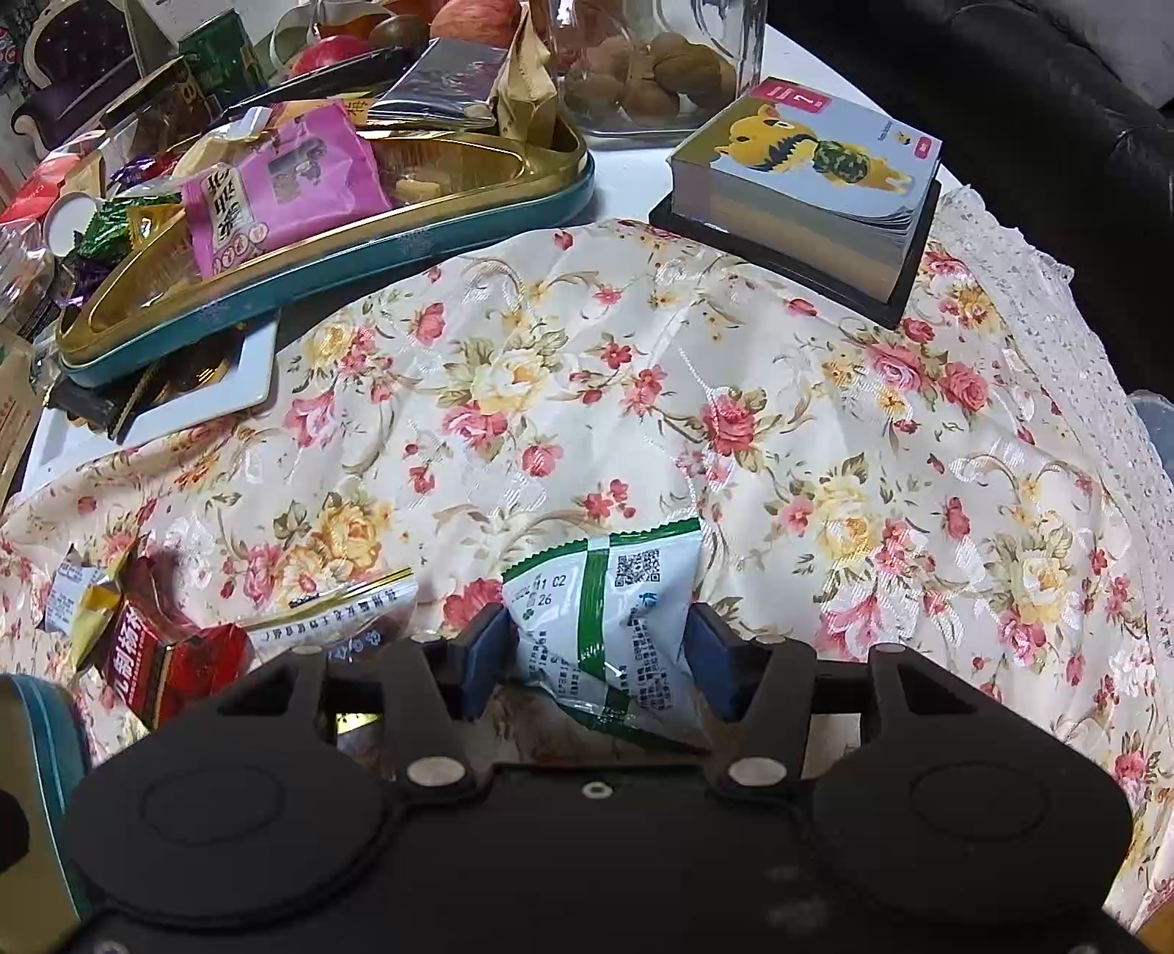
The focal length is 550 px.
> Would you say the white-and-green snack packet at 612,623 is wider than 9cm?
nope
> depth of the floral tablecloth at 808,411
19.5cm
> I'd like to know the distance between the white-and-green snack packet at 612,623 and the floral tablecloth at 808,411.
12.1cm
